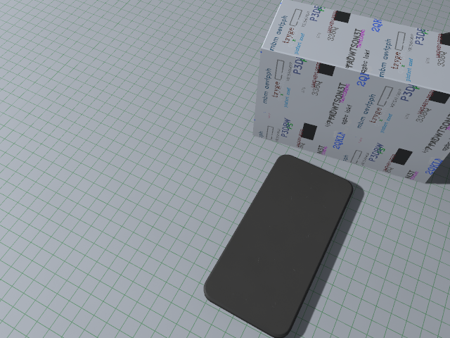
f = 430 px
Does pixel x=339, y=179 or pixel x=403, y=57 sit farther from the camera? Pixel x=339, y=179.
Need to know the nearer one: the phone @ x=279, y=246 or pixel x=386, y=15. The phone @ x=279, y=246.
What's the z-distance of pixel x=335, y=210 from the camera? 353 millimetres.
